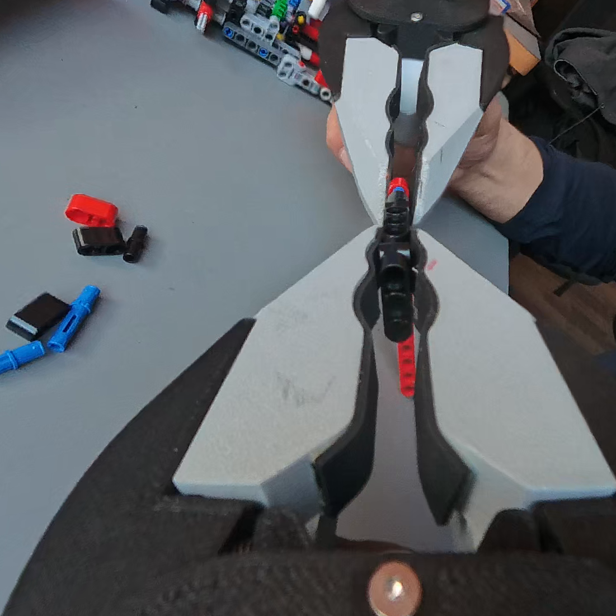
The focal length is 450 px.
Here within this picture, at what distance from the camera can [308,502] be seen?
72 millimetres

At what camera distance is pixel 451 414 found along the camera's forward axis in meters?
0.073

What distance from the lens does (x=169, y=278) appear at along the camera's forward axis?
19.3 cm

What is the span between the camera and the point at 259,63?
1.040 feet

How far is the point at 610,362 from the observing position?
1.049 feet

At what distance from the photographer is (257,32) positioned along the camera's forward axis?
0.313 meters

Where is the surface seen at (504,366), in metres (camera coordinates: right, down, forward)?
(0.037, 0.011, 0.079)

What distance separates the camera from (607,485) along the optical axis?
0.193 feet

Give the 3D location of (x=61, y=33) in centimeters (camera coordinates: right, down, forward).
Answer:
(-11.4, -13.4, 23.8)

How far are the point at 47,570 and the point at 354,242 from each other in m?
0.086

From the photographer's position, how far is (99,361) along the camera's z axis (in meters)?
0.166

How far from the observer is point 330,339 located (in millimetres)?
91

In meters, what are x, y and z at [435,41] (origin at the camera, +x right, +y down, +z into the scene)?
(0.063, -0.131, 0.204)
